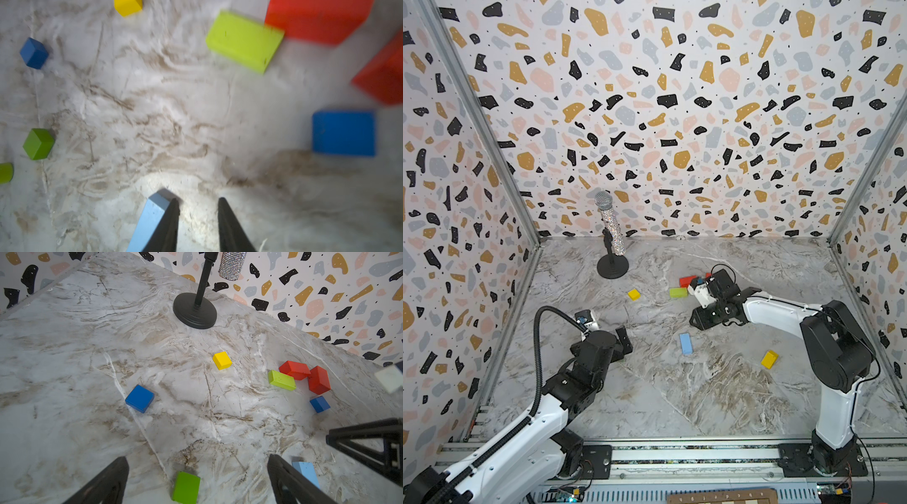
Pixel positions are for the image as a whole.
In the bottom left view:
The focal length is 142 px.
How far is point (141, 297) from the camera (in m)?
0.339
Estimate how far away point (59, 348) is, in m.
0.226
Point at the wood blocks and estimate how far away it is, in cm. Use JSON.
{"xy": [222, 360], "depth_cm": 29.7}
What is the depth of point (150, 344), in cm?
28.1
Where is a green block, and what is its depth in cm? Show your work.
Pixel: (186, 487)
Edges: (173, 485), (198, 490)
Size in pixels = √((198 - 173)² + (490 - 485)²) = 25 px
True size ≈ 3.2 cm
Depth = focal length × true size / size in pixels = 142 × 3.2 / 25 = 18.2 cm
